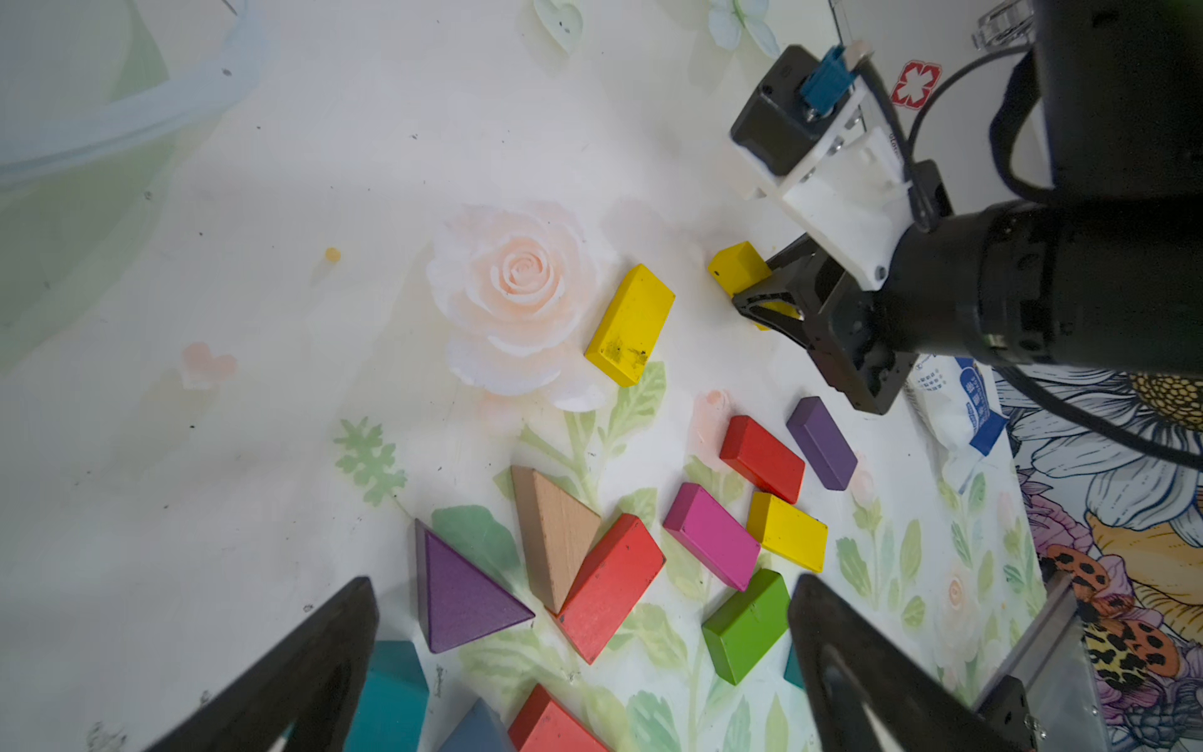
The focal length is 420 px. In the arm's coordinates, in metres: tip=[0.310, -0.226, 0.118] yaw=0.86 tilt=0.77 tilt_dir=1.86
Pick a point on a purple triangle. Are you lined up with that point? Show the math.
Purple triangle: at (462, 598)
Where the gripper would land if lowered vertically: (473, 518)
Gap right in the image ≈ -0.010 m
Gap up in the image ≈ -0.022 m
Image right, in the arm's axes = (cos(yaw), sin(yaw)) = (cos(0.86), sin(0.86)) = (0.652, 0.758)
Image up, in the arm's axes = (-sin(yaw), cos(yaw)) = (-0.758, 0.652)
Move = gap right * image right + gap up * image up = -0.010 * (0.652, 0.758) + (-0.022) * (-0.758, 0.652) = (0.010, -0.022) m
Goal = tip + move = (0.310, -0.226) + (0.010, -0.022) = (0.320, -0.248) m
Length of the move = sqrt(0.010^2 + (-0.022)^2) = 0.024 m
Lined up (within 0.02 m)? 0.024 >= 0.02, so no
